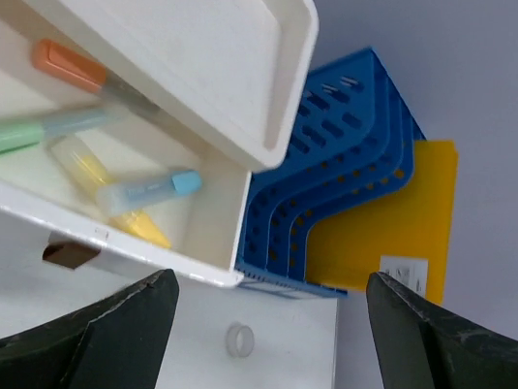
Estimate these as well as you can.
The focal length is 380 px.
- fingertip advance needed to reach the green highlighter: 12.4 cm
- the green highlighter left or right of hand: Left
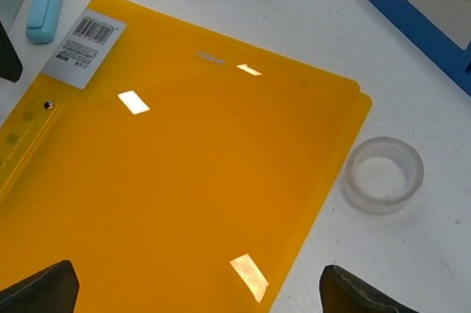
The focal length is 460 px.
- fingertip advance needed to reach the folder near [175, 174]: 16.0 cm
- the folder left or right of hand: Left
